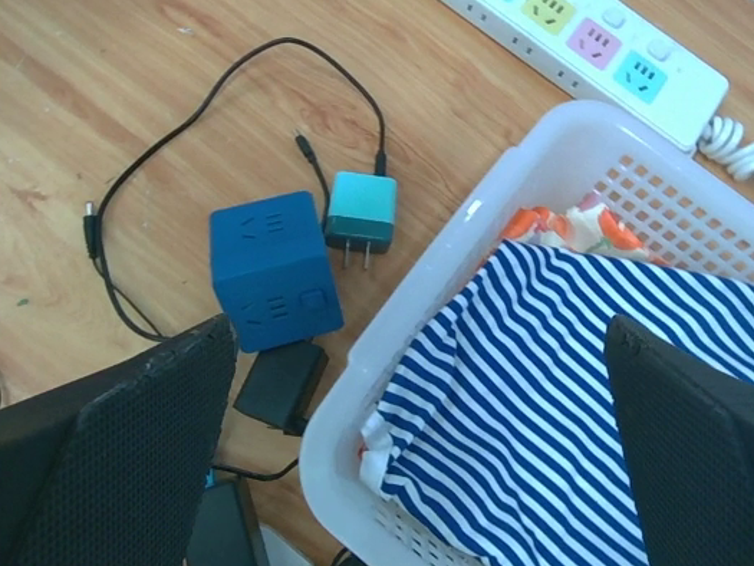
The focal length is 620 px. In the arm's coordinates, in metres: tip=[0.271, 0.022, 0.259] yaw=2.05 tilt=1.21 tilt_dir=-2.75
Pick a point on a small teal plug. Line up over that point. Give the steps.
Small teal plug: pixel (362, 210)
Going straight down, the gripper lands at: (361, 392)
Error right in the picture ≈ 0.003 m
Error up in the picture ≈ 0.118 m
Picture right, in the arm's axes = (cos(yaw), sin(yaw)) = (cos(2.05), sin(2.05)) = (-0.461, 0.887)
Picture up, in the arm's axes = (-sin(yaw), cos(yaw)) = (-0.887, -0.461)
Move = error right · picture right + error up · picture up = 0.003 · (-0.461, 0.887) + 0.118 · (-0.887, -0.461) = (-0.106, -0.052) m
Goal = tip + move = (0.271, 0.022) + (-0.106, -0.052) = (0.165, -0.030) m
Distance to move = √((-0.106)² + (-0.052)²) = 0.118 m
Lined up already (within 0.02 m)? 0.118 ≥ 0.02, so no
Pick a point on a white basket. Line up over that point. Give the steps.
White basket: pixel (516, 173)
Going straight down, the gripper lands at: (361, 392)
Error right in the picture ≈ 0.075 m
Error up in the picture ≈ 0.114 m
Picture right, in the arm's axes = (cos(yaw), sin(yaw)) = (cos(2.05), sin(2.05)) = (-0.461, 0.887)
Picture up, in the arm's axes = (-sin(yaw), cos(yaw)) = (-0.887, -0.461)
Move = error right · picture right + error up · picture up = 0.075 · (-0.461, 0.887) + 0.114 · (-0.887, -0.461) = (-0.136, 0.014) m
Goal = tip + move = (0.271, 0.022) + (-0.136, 0.014) = (0.135, 0.036) m
Distance to move = √((-0.136)² + 0.014²) = 0.137 m
Lined up already (within 0.02 m)? 0.137 ≥ 0.02, so no
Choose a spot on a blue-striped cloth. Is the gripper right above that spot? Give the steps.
Blue-striped cloth: pixel (589, 384)
Going straight down, the gripper lands at: (361, 392)
Error right in the picture ≈ 0.136 m
Error up in the picture ≈ 0.013 m
Picture right, in the arm's axes = (cos(yaw), sin(yaw)) = (cos(2.05), sin(2.05)) = (-0.461, 0.887)
Picture up, in the arm's axes = (-sin(yaw), cos(yaw)) = (-0.887, -0.461)
Move = error right · picture right + error up · picture up = 0.136 · (-0.461, 0.887) + 0.013 · (-0.887, -0.461) = (-0.074, 0.115) m
Goal = tip + move = (0.271, 0.022) + (-0.074, 0.115) = (0.197, 0.137) m
Distance to move = √((-0.074)² + 0.115²) = 0.137 m
Lined up (within 0.02 m)? 0.137 ≥ 0.02, so no
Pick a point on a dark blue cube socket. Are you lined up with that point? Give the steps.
Dark blue cube socket: pixel (273, 269)
Going straight down, the gripper lands at: (361, 392)
Error right in the picture ≈ -0.045 m
Error up in the picture ≈ 0.061 m
Picture right, in the arm's axes = (cos(yaw), sin(yaw)) = (cos(2.05), sin(2.05)) = (-0.461, 0.887)
Picture up, in the arm's axes = (-sin(yaw), cos(yaw)) = (-0.887, -0.461)
Move = error right · picture right + error up · picture up = -0.045 · (-0.461, 0.887) + 0.061 · (-0.887, -0.461) = (-0.033, -0.068) m
Goal = tip + move = (0.271, 0.022) + (-0.033, -0.068) = (0.238, -0.046) m
Distance to move = √((-0.033)² + (-0.068)²) = 0.076 m
Lined up (within 0.02 m)? 0.076 ≥ 0.02, so no
